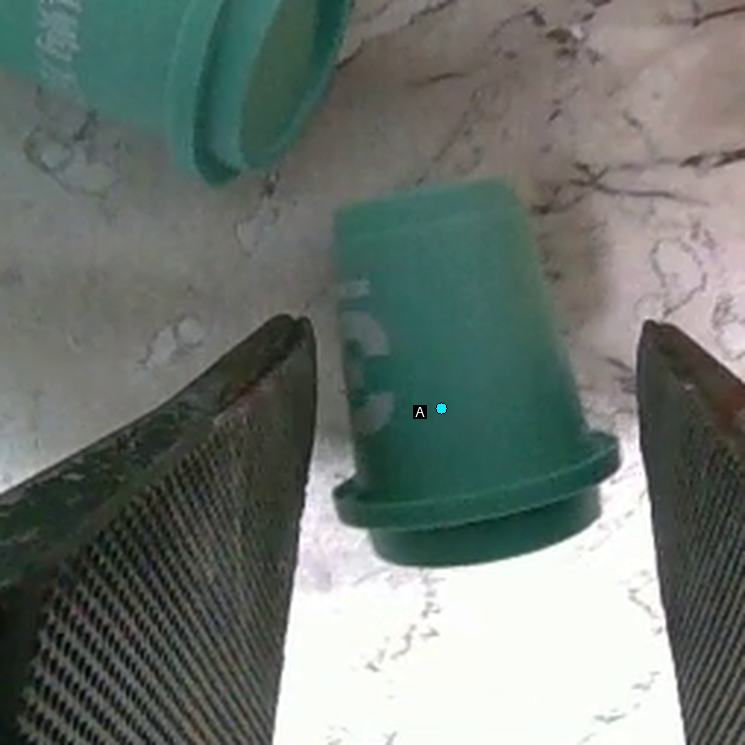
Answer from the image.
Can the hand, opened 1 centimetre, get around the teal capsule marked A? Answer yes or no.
No
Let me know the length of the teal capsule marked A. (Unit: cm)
4.4 centimetres
